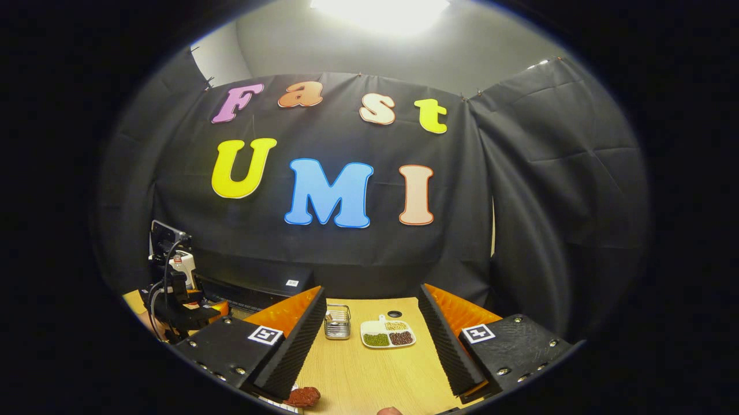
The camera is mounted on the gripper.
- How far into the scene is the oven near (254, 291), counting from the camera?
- 32.8 centimeters
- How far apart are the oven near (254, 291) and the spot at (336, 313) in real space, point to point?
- 24.3 centimeters
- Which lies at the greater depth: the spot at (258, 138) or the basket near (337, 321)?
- The spot at (258, 138)
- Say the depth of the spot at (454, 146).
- 84.1 centimeters
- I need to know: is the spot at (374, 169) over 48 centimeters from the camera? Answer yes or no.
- Yes
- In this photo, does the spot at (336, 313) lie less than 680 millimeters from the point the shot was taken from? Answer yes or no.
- Yes
